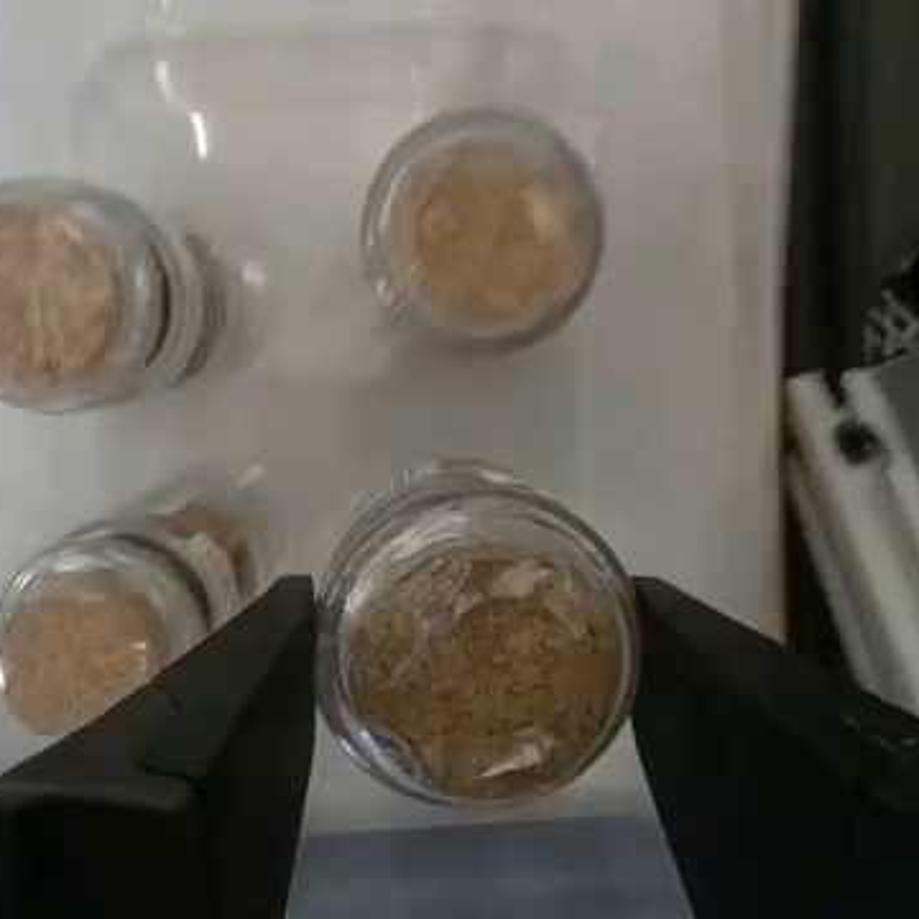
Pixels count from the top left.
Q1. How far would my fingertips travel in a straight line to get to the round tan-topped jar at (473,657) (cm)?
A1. 1.9

